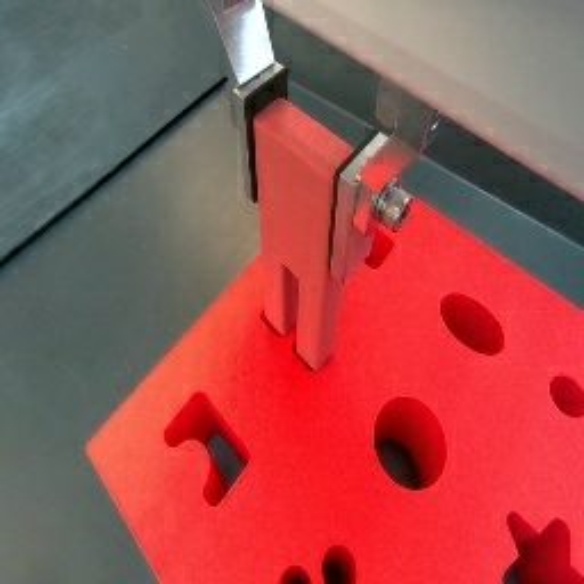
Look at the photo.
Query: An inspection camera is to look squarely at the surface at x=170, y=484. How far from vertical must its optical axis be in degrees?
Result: 0°.
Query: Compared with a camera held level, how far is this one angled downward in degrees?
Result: 55°.
